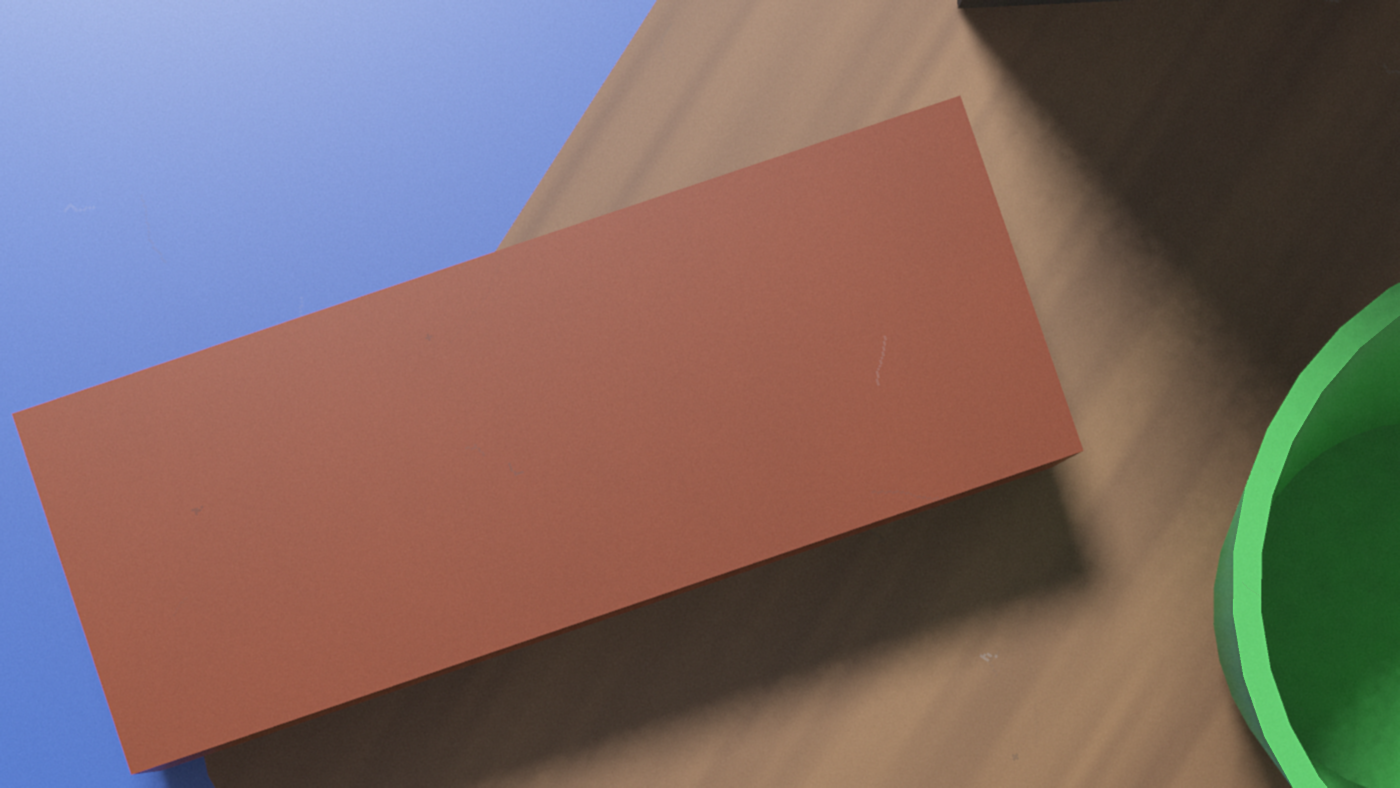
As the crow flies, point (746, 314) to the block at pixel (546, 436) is 2.8 cm.
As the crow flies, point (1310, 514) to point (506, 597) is 10.8 cm.
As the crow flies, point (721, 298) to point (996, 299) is 3.3 cm.
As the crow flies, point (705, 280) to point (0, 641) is 10.6 cm.
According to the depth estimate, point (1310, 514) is 55.4 cm from the camera.
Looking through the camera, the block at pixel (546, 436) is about 52.1 cm away.
